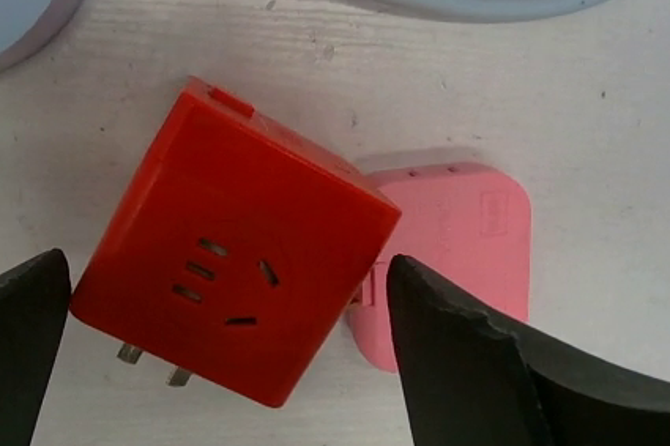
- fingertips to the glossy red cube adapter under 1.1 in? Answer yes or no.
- Yes.
